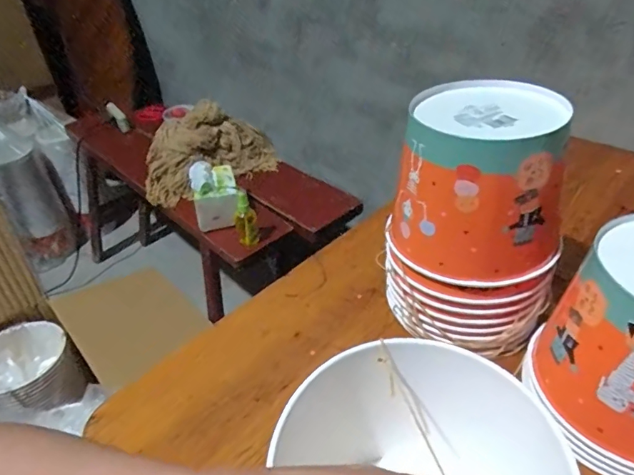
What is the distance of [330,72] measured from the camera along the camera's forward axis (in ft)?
3.931

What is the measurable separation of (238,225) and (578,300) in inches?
27.22

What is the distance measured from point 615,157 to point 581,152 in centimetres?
5.5

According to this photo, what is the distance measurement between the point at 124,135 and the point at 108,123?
7.0 cm

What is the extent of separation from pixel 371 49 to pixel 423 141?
2.581 ft

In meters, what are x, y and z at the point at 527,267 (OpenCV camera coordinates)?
(0.190, 0.027, 0.411)

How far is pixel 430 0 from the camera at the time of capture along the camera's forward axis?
927 mm

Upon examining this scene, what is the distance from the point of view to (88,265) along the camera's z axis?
5.461 ft

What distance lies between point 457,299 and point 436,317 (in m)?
0.030

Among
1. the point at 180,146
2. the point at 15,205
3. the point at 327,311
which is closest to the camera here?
the point at 327,311

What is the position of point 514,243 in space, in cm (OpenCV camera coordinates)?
(16.9, 0.5, 39.0)

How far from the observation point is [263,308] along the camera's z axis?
530 mm

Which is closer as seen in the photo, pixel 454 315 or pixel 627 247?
pixel 627 247

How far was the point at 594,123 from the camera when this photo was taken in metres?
0.804

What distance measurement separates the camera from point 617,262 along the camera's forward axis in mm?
335

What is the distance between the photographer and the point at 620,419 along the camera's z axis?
33.4 cm

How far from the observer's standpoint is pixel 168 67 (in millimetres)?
1520

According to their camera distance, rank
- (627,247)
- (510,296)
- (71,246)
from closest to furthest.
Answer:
(627,247) < (510,296) < (71,246)

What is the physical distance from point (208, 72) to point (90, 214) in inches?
26.14

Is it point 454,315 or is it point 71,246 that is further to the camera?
point 71,246

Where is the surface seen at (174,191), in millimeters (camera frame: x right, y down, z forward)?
(-345, -112, 1107)

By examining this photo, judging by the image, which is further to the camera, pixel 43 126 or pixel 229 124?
pixel 43 126

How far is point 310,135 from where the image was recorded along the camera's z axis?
1358 millimetres
